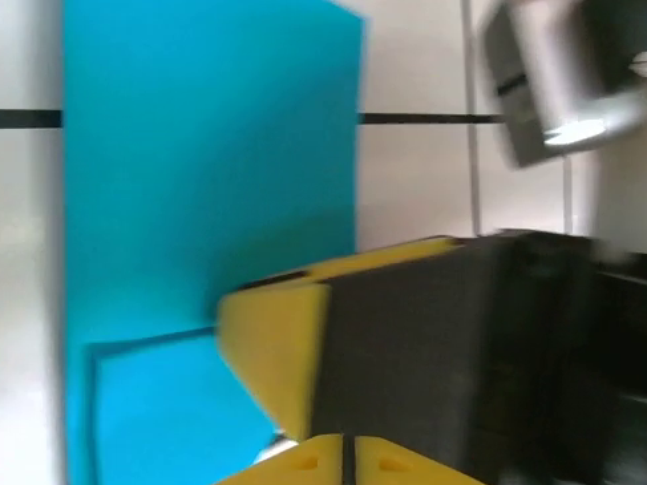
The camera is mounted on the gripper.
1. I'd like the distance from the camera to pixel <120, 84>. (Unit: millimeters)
131 millimeters
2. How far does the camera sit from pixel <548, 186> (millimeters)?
289 millimeters
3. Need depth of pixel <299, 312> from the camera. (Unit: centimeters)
11.0 centimeters
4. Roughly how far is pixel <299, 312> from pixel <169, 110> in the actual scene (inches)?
2.6 inches
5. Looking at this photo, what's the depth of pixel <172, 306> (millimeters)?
140 millimeters
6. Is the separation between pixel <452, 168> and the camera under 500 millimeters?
Yes
